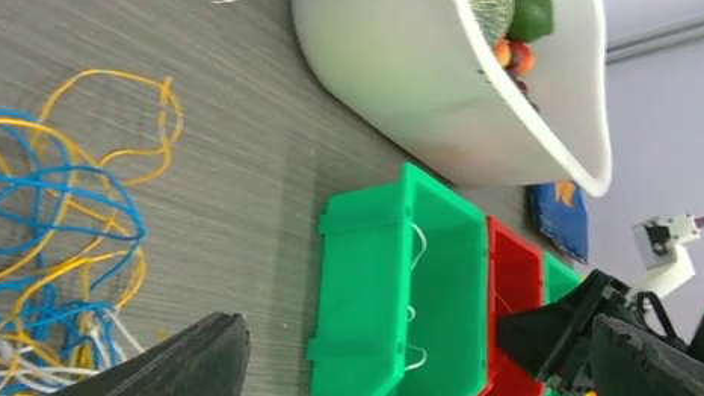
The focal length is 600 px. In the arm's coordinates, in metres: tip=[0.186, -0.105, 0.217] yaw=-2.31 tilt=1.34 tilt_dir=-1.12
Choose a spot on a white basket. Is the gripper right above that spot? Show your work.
White basket: pixel (390, 38)
Where the gripper would land: (35, 357)
Offset right in the picture ~ 0.147 m
Offset up in the picture ~ 0.210 m
Picture right, in the arm's axes = (cos(yaw), sin(yaw)) = (cos(-2.31), sin(-2.31)) = (-0.674, -0.739)
Picture up, in the arm's axes = (-sin(yaw), cos(yaw)) = (0.739, -0.674)
Move = offset right * picture right + offset up * picture up = 0.147 * (-0.674, -0.739) + 0.210 * (0.739, -0.674) = (0.056, -0.250) m
Goal = tip + move = (0.186, -0.105) + (0.056, -0.250) = (0.242, -0.355) m
Distance to move = sqrt(0.056**2 + (-0.250)**2) = 0.256 m
Lined up (within 0.02 m)? 0.256 >= 0.02, so no
